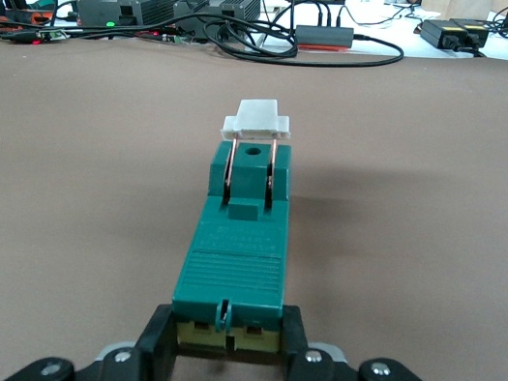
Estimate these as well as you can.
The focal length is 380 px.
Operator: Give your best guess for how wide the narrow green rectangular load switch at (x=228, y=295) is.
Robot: About 4.3 cm
